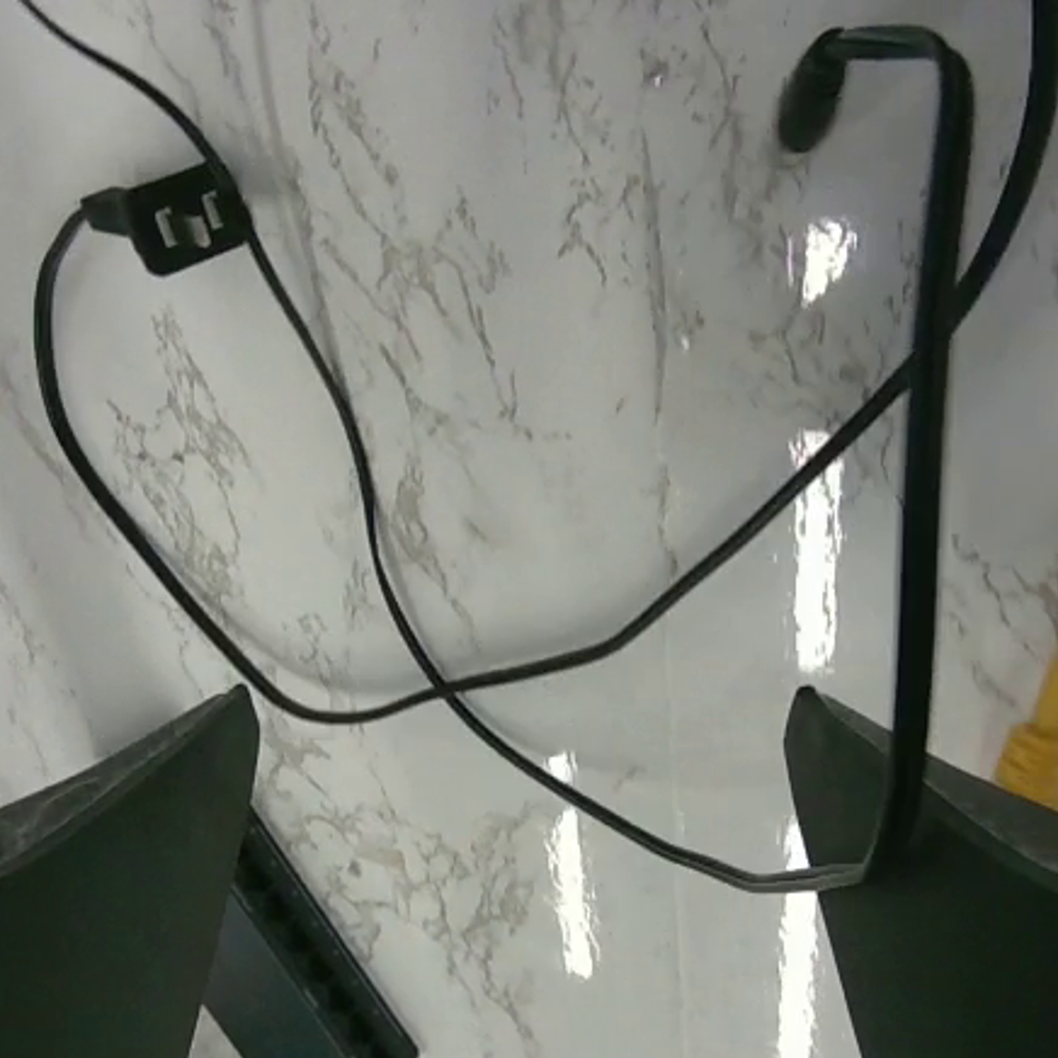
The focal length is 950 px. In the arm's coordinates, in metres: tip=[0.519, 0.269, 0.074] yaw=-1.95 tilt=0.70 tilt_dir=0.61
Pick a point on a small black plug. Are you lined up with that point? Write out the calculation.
Small black plug: pixel (811, 95)
Where the gripper would land if lowered straight down: (703, 557)
Offset right in the picture ≈ 0.012 m
Offset up in the picture ≈ 0.086 m
Picture right, in the arm's axes = (cos(yaw), sin(yaw)) = (cos(-1.95), sin(-1.95)) = (-0.370, -0.929)
Picture up, in the arm's axes = (-sin(yaw), cos(yaw)) = (0.929, -0.370)
Move = offset right × picture right + offset up × picture up = 0.012 × (-0.370, -0.929) + 0.086 × (0.929, -0.370) = (0.075, -0.043) m
Target = tip + move = (0.519, 0.269) + (0.075, -0.043) = (0.594, 0.226) m
Distance to move = √(0.075² + (-0.043)²) = 0.086 m
Lined up (within 0.02 m)? 0.086 ≥ 0.02, so no
